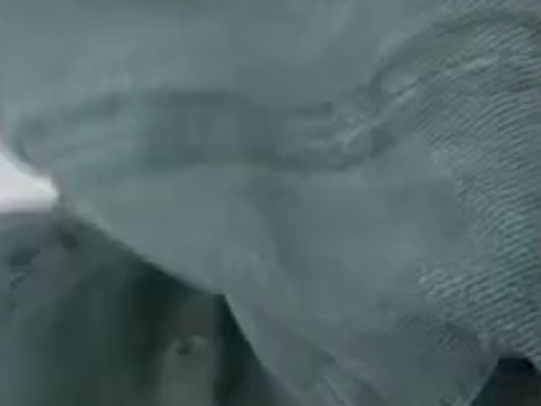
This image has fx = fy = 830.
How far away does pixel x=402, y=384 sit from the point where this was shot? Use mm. 110 millimeters
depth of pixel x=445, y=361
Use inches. 4.1 inches
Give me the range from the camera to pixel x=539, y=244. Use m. 0.099 meters
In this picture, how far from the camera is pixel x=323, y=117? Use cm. 12.1 centimeters
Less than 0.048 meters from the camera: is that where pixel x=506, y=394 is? no
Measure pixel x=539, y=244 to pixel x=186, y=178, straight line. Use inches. 2.2 inches
